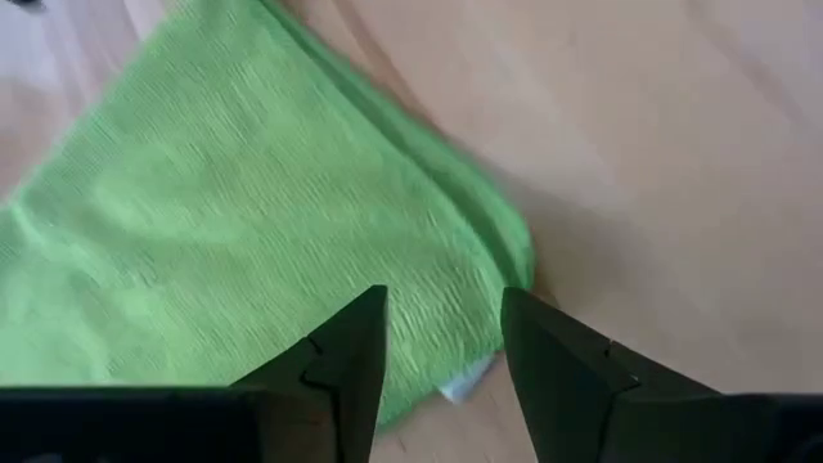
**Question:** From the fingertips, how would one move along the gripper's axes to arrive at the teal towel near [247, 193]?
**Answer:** Move 75 mm to the left, 15 mm up and 61 mm forward.

